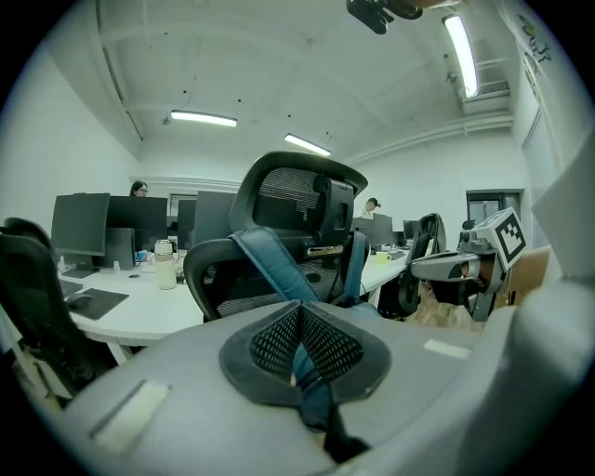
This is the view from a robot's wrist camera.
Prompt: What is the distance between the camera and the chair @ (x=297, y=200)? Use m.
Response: 0.27 m.

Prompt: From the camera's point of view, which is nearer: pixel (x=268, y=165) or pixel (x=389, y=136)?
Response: Pixel (x=268, y=165).

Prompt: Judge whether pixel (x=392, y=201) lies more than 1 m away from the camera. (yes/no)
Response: Yes.

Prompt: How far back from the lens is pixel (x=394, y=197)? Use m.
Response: 2.49 m.

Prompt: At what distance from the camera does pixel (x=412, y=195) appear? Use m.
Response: 2.20 m.

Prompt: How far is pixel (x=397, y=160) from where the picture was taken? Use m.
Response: 2.33 m.

